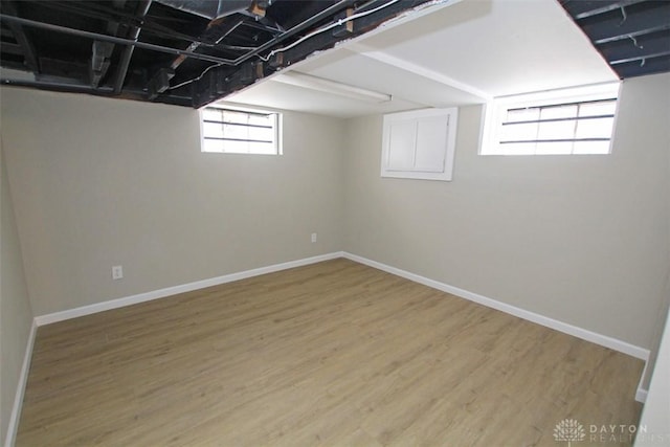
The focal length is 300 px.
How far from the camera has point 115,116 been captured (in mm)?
2857

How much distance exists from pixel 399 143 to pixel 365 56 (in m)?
2.16

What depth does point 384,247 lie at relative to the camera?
14.5 ft

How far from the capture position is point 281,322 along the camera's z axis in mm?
2883

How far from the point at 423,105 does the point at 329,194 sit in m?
1.91

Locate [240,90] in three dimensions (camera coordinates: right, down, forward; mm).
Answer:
(-752, -1055, 2395)

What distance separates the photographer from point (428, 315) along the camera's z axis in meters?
3.10

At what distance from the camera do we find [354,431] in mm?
1709

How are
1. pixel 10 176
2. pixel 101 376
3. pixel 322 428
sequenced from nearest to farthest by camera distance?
pixel 322 428
pixel 101 376
pixel 10 176

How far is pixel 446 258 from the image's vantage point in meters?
3.70

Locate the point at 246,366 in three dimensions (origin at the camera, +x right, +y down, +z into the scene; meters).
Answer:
(-0.66, 1.06, 2.24)

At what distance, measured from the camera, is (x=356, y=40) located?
5.02 ft

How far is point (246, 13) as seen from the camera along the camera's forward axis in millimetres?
1349

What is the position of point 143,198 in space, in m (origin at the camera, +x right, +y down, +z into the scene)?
(-1.98, -0.26, 3.13)

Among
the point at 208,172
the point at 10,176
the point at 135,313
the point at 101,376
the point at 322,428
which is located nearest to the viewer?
the point at 322,428

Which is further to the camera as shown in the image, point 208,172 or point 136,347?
point 208,172

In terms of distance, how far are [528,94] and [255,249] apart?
3554 millimetres

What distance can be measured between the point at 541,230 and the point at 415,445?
91.0 inches

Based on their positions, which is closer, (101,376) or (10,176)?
(101,376)

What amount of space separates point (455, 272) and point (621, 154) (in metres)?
1.86

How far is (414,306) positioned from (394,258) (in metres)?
1.08

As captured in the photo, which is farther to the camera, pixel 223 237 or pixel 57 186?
pixel 223 237

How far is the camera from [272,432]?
5.55 ft
